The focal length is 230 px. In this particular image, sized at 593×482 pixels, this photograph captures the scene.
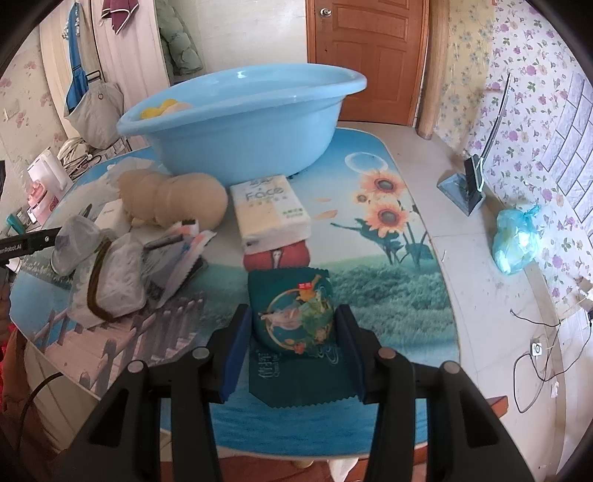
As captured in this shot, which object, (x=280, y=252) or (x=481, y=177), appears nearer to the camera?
(x=280, y=252)

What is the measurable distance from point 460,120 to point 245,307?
1.663 meters

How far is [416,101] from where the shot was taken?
129.3 centimetres

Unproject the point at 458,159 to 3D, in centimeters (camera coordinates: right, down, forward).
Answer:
(109.3, -60.9, 113.4)

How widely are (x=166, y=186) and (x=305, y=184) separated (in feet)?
0.390

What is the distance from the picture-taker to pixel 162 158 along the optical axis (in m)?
0.162

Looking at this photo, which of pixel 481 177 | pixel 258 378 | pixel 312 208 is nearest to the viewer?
pixel 258 378

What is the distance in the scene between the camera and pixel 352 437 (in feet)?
0.271

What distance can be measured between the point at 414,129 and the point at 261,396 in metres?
1.966

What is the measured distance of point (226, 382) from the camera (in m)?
0.067

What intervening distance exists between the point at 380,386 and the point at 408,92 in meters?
1.908

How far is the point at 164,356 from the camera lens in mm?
110

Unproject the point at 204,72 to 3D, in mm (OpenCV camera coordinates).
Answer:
(-580, -1154, 1058)

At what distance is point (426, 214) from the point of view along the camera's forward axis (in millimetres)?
911

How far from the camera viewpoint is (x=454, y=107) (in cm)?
99.9

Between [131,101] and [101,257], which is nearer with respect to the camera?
[101,257]

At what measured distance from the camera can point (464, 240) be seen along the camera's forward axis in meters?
0.817

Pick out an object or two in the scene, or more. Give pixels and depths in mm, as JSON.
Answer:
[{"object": "Face tissue pack", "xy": [271, 211], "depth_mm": 148}, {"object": "dark green snack packet", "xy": [292, 314], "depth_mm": 106}, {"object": "light blue basin", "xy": [241, 122], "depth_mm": 124}]
